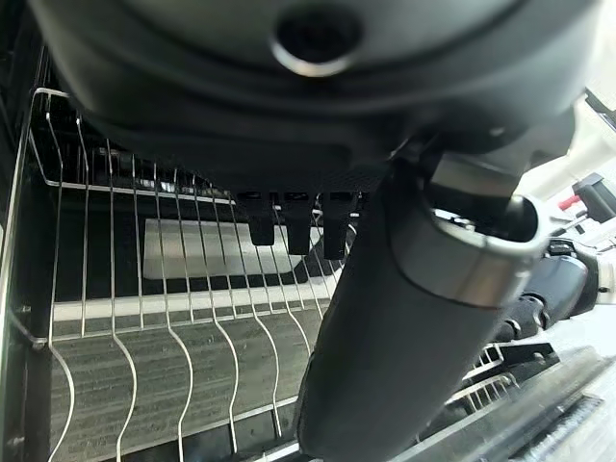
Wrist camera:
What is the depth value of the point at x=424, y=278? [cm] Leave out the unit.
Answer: 6.0
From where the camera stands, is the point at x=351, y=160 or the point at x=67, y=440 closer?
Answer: point at x=351, y=160
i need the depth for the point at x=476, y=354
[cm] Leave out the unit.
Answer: 7.6
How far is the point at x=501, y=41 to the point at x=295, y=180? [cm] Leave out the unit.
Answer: 5.4
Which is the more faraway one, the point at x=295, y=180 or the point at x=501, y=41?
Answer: point at x=295, y=180
